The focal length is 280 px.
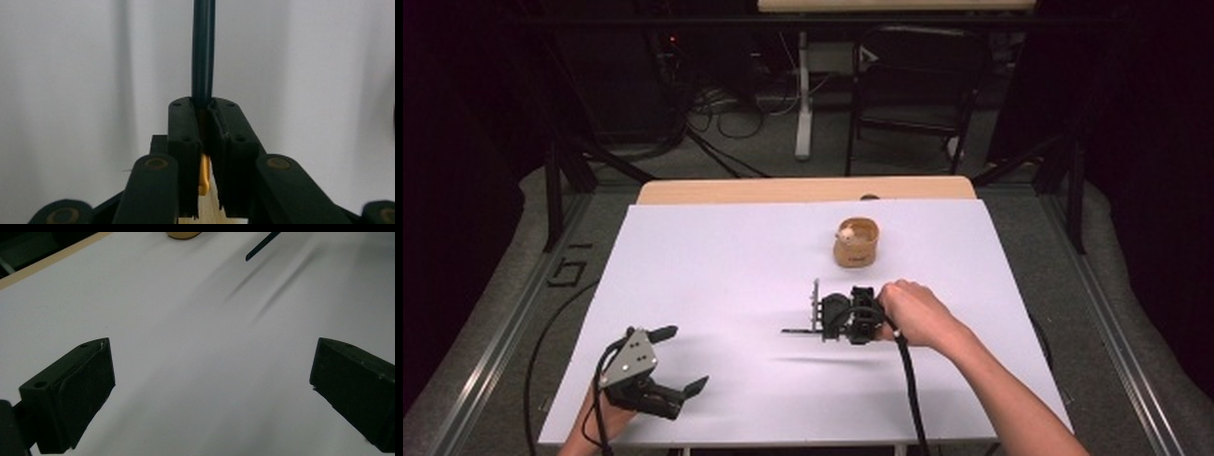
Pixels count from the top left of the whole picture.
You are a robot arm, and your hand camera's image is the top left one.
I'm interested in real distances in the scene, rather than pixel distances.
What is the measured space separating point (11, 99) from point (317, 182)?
207mm

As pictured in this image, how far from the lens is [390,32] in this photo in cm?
19.5

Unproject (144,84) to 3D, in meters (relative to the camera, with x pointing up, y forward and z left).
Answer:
(0.015, 0.154, 0.030)

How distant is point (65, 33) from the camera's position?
0.443 ft

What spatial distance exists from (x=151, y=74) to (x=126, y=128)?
35 mm

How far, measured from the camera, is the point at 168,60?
15.5 centimetres

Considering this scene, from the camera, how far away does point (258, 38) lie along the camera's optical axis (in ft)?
0.549

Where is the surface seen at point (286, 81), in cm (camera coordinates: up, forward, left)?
(2.0, 18.1, -5.6)

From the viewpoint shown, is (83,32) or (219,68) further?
(219,68)

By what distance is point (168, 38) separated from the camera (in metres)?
0.152

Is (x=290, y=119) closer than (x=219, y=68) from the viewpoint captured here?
No

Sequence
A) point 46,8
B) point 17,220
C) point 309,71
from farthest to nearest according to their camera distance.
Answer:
point 309,71 > point 17,220 > point 46,8

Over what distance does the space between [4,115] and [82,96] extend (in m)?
0.040

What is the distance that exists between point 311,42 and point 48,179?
0.586 feet

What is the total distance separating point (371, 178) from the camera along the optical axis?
8.90 inches

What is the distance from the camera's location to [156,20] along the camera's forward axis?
147 mm

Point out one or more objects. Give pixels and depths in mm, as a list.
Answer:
- thin dark handle [204,28]: 83 mm

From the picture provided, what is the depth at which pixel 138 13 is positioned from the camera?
5.64 inches
